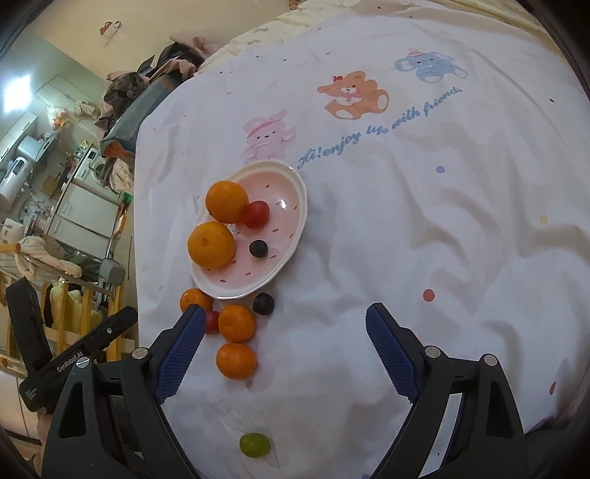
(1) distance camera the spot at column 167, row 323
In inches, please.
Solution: 11.8in
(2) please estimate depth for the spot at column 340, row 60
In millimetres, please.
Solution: 343mm
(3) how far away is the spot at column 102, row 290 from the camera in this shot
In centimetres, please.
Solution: 112.6cm
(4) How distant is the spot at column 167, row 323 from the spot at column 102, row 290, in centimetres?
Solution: 133.5cm
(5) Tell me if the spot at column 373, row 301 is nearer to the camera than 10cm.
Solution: no
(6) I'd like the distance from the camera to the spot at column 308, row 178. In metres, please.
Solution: 0.282m
